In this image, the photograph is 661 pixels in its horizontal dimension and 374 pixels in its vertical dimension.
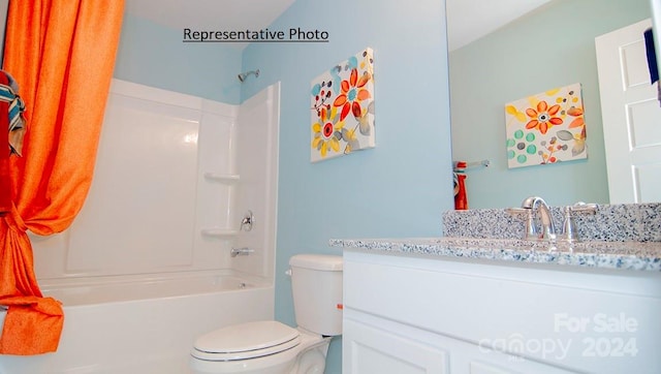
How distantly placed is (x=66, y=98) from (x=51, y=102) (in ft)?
0.23

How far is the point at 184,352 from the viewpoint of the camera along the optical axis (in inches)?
75.3

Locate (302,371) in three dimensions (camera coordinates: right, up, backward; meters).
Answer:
(-0.13, -0.87, -1.59)

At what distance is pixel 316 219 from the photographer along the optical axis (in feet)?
6.43

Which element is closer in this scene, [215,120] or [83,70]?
[83,70]

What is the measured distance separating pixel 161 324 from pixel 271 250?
2.50 ft

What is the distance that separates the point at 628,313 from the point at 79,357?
2118mm

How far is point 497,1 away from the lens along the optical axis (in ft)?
4.13

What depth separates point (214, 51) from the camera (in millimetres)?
2914

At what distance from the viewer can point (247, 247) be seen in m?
2.56

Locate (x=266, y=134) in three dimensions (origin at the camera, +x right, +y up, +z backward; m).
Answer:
(-0.47, 0.38, -2.47)

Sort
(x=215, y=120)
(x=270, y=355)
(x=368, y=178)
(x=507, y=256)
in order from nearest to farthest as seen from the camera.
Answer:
(x=507, y=256) → (x=270, y=355) → (x=368, y=178) → (x=215, y=120)

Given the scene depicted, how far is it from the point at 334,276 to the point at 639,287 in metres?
1.07

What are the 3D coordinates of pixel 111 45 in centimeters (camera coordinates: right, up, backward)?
(-124, 80, -191)

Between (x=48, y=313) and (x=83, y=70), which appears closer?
(x=48, y=313)

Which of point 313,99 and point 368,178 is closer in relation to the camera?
point 368,178

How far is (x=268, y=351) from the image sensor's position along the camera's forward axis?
4.37 ft

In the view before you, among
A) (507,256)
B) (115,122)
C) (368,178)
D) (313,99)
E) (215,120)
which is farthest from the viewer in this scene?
(215,120)

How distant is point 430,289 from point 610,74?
84cm

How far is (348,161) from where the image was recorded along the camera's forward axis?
5.79 ft

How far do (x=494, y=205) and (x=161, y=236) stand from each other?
228 cm

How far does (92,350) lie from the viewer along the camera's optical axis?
65.9 inches

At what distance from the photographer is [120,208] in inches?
93.1
